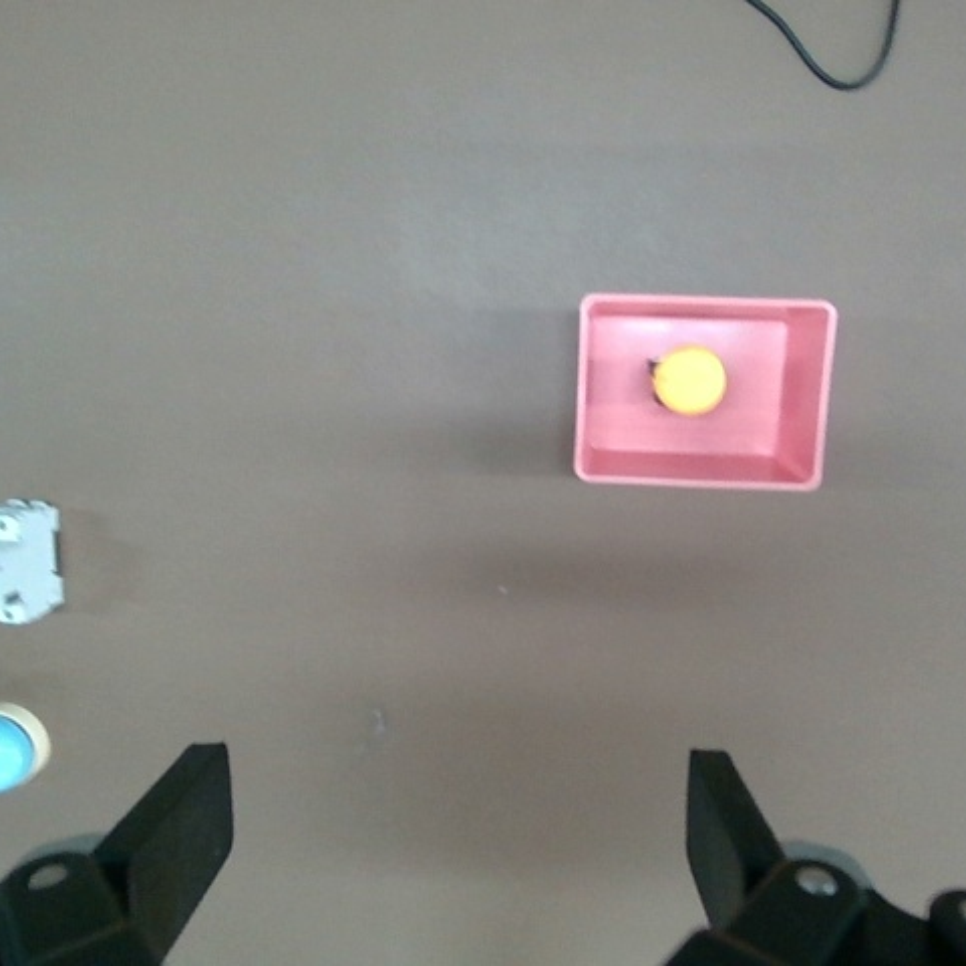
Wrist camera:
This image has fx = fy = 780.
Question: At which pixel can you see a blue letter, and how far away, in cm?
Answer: Can't see any blue letter

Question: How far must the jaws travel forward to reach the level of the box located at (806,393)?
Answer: ~31.9 centimetres

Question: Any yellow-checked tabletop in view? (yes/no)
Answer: No

